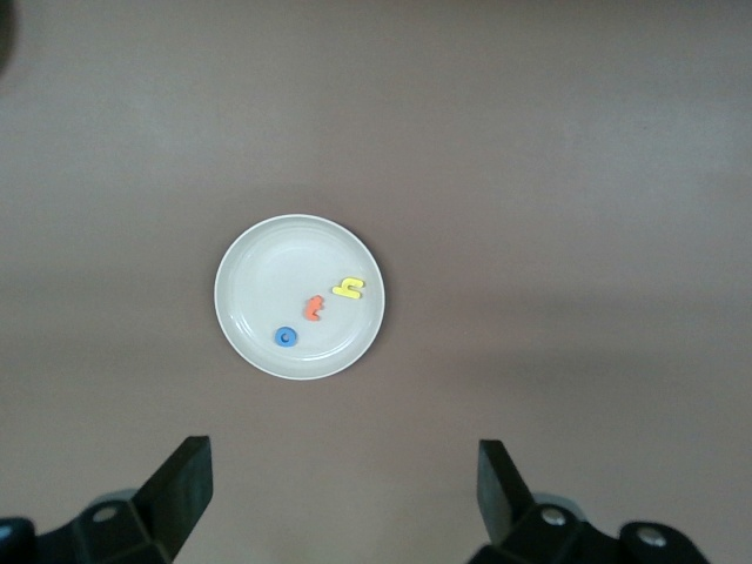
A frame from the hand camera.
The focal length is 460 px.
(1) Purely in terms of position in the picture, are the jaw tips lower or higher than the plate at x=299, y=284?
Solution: The jaw tips are lower in the picture.
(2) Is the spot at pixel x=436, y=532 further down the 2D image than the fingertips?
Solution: Yes.
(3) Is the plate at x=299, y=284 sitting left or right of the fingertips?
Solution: Hmm, left.
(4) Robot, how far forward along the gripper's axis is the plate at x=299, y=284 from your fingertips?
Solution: It's 0.390 m.
